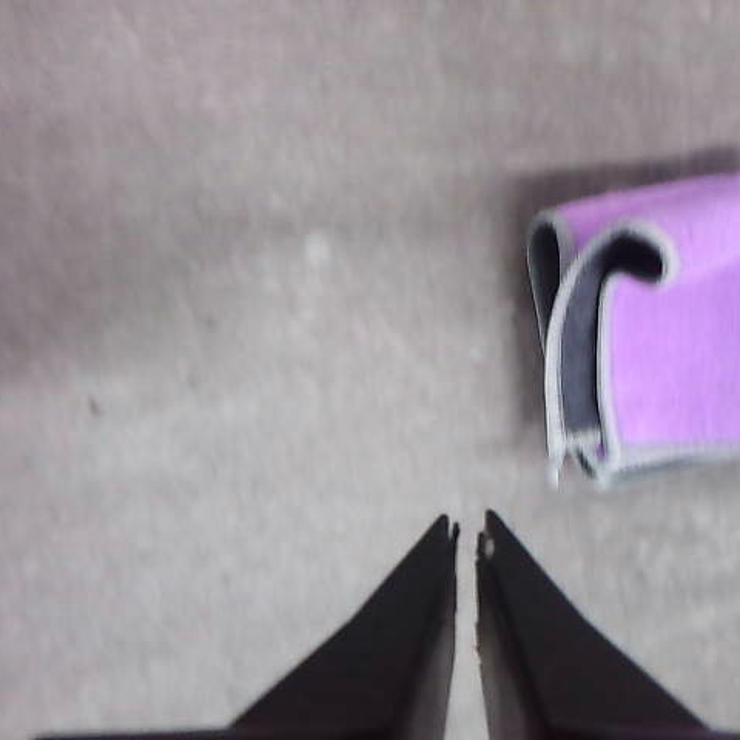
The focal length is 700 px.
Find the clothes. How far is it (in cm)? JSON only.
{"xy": [691, 324], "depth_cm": 28.8}
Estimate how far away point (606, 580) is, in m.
0.293
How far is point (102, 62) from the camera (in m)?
0.216
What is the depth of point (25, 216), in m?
0.209
